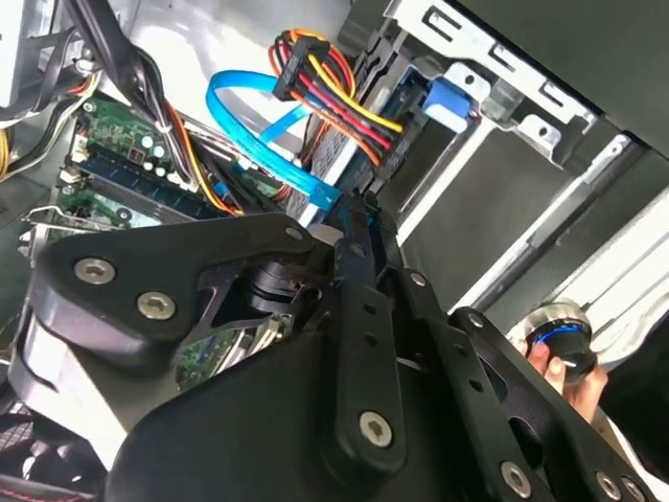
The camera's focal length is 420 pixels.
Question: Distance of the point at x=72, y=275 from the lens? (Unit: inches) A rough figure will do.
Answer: 3in

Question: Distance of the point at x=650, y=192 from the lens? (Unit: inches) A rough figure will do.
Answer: 6in

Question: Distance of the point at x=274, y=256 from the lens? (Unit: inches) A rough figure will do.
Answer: 4in

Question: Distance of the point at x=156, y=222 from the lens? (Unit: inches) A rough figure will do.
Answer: 13in

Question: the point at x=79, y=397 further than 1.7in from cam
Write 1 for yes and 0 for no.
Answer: 1

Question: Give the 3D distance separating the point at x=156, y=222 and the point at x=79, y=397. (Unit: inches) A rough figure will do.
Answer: 11in

